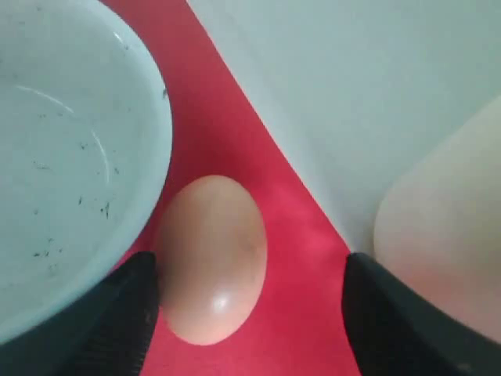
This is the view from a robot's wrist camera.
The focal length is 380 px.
Prompt: How far left or right should I steer the arm to line up with the tan egg at (210, 259), in centimeters?
Response: left: 1.4cm

Prompt: Say the depth of the tan egg at (210, 259). In centimeters, please.
Response: 11.9cm

